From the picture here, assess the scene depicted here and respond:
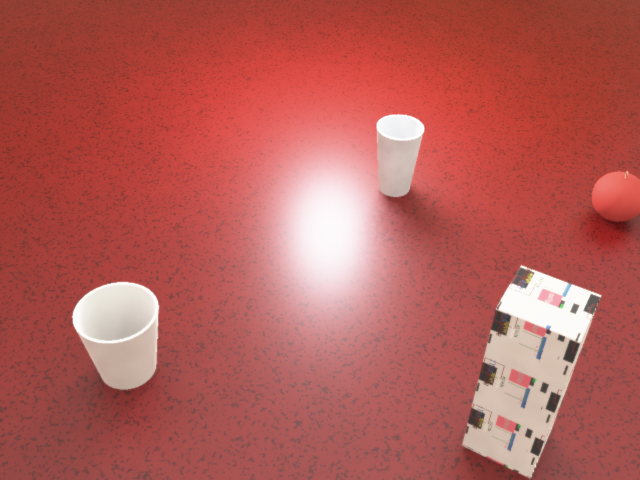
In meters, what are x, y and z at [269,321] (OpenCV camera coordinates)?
(-0.063, 0.102, 0.942)

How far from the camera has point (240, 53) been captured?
1.489 meters

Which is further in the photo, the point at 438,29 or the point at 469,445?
the point at 438,29

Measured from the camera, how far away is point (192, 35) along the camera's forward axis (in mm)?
1545

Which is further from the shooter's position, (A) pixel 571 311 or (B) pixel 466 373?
(B) pixel 466 373

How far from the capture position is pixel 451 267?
3.364 feet

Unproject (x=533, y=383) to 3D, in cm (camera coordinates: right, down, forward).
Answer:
(19.9, 13.4, 70.0)

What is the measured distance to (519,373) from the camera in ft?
2.304

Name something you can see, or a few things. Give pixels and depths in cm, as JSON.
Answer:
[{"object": "box", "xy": [527, 368], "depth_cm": 69.3}]

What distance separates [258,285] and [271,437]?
0.778ft

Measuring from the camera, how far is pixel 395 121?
111.9 cm

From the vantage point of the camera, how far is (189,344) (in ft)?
2.989

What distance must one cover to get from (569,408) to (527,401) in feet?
0.528

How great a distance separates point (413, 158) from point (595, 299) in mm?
467

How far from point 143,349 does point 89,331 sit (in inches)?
2.95

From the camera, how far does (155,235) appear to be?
1064mm

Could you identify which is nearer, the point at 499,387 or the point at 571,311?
the point at 571,311

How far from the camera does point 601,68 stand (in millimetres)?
1472
